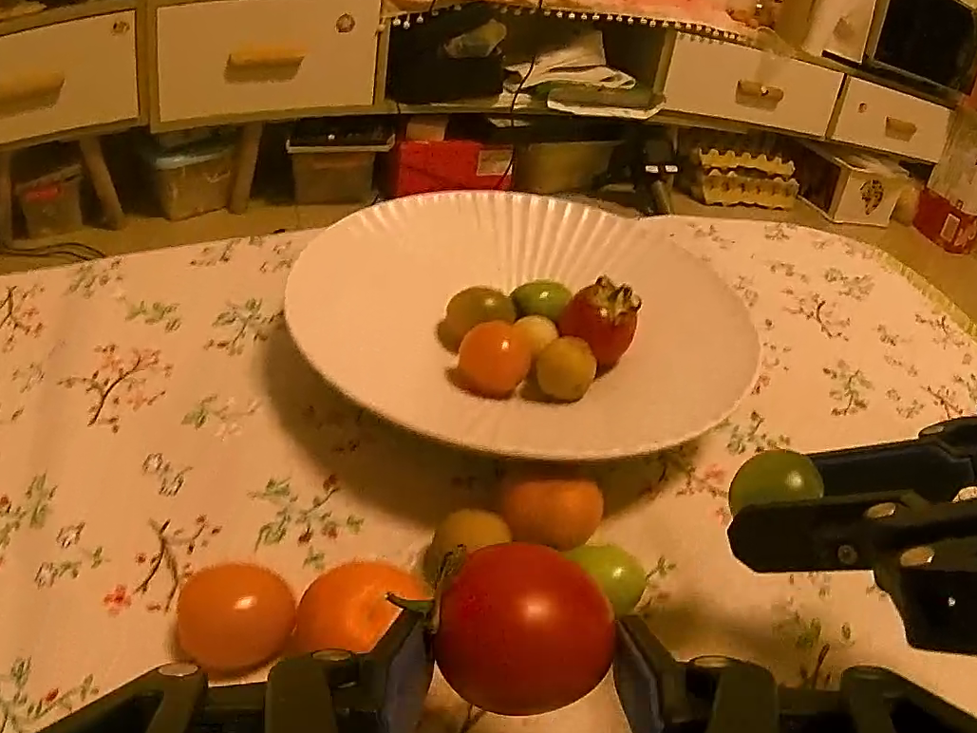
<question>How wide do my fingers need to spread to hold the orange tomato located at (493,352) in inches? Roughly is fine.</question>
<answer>~1in</answer>
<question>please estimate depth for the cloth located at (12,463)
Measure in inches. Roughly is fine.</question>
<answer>~8in</answer>
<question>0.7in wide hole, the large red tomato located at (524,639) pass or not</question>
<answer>Nope</answer>
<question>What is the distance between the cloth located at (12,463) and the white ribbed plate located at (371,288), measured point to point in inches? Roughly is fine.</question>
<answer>~6in</answer>
